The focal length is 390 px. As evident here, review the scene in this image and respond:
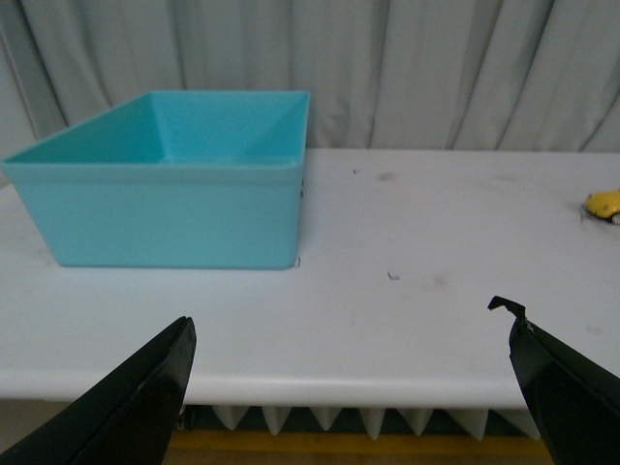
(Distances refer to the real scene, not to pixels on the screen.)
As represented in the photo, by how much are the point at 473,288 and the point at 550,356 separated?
309mm

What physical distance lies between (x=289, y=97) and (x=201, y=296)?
1.193 ft

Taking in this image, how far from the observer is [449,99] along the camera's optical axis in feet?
2.03

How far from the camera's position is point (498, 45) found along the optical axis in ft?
1.90

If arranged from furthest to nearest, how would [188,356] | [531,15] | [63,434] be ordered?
[531,15]
[188,356]
[63,434]

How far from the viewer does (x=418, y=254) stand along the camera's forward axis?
1.382 ft

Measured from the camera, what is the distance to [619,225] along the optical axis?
48.6cm

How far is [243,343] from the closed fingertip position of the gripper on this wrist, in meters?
0.22

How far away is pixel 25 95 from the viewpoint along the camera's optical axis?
550mm

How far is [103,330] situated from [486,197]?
51.3 centimetres

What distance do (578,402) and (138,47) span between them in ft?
2.21

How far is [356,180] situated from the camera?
1.984ft

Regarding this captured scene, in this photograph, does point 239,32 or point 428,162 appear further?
point 428,162

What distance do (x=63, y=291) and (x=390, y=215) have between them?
37.5 cm

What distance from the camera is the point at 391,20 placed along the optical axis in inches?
21.82

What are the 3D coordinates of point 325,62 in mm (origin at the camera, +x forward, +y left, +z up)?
(593, -25, 270)

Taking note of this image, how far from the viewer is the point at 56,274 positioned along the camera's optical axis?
38.4cm

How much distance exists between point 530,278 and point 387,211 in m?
0.19

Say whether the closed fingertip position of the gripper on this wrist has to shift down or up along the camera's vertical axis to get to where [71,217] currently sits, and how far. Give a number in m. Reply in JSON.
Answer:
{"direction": "up", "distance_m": 0.040}

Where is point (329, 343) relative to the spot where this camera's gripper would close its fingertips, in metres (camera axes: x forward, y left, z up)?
(0.207, -0.007, -0.063)

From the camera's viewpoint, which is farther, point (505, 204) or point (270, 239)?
point (505, 204)

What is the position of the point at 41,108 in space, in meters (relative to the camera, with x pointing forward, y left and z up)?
(0.580, 0.407, 0.197)

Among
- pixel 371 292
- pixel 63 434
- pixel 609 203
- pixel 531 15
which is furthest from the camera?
pixel 531 15

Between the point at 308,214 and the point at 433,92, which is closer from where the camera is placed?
the point at 308,214

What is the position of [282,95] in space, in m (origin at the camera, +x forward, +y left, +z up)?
(0.590, 0.042, 0.218)

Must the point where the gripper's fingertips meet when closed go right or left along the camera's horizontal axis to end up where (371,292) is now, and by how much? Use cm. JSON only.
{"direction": "right", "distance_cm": 4.9}

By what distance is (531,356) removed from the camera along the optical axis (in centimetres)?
9.0
